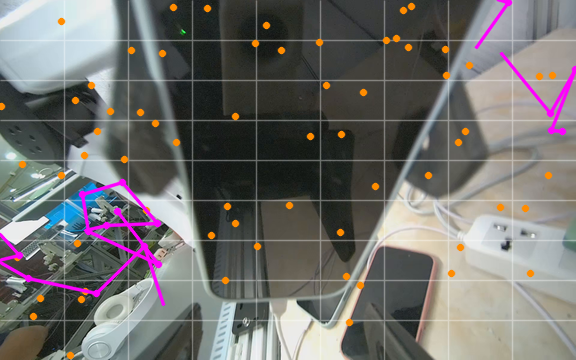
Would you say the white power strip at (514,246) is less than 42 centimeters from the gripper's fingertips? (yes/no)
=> yes
